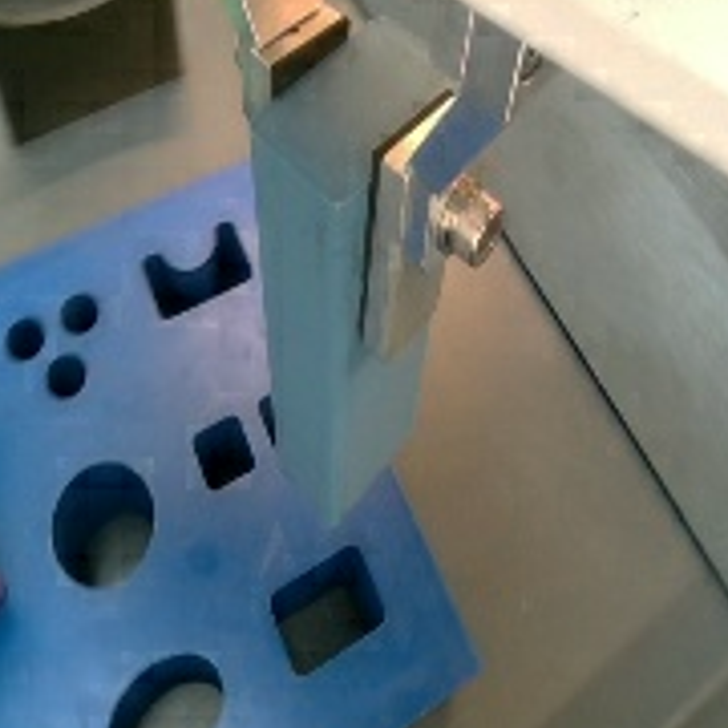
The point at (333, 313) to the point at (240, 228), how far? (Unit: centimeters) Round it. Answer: 20 cm
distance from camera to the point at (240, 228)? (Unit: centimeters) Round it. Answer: 33 cm
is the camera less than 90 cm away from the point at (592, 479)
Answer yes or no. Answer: Yes
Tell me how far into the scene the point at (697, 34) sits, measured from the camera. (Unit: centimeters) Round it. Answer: 7 cm
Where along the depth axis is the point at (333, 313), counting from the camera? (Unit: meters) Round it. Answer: 0.14 m
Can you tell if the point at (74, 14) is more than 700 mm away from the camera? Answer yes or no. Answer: No
